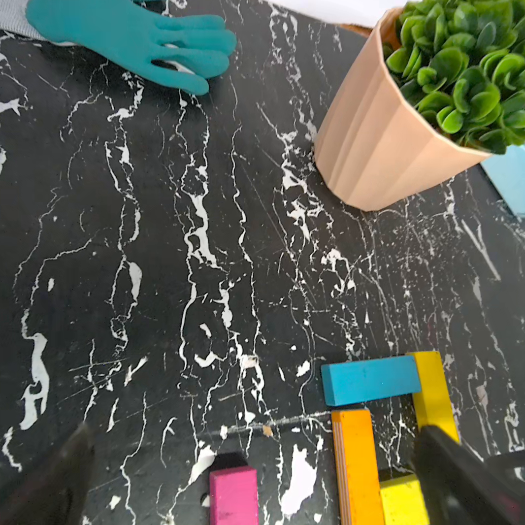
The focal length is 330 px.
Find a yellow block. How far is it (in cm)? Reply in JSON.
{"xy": [402, 496], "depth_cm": 25.1}
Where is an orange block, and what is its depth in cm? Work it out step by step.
Location: (359, 486)
Opposite edges: (338, 485), (378, 481)
Size in pixels = √((378 − 338)² + (485 − 481)²) = 40 px
True size ≈ 3.1 cm
Distance = focal length × true size / size in pixels = 330 × 3.1 / 40 = 25.6 cm
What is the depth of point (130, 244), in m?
0.253
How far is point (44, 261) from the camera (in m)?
0.228
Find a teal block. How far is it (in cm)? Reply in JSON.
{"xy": [355, 381], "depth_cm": 26.8}
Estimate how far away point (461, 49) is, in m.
0.229
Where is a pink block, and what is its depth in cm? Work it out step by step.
Location: (234, 492)
Opposite edges: (210, 513), (258, 512)
Size in pixels = √((258 − 210)² + (513 − 512)²) = 48 px
True size ≈ 3.1 cm
Distance = focal length × true size / size in pixels = 330 × 3.1 / 48 = 21.3 cm
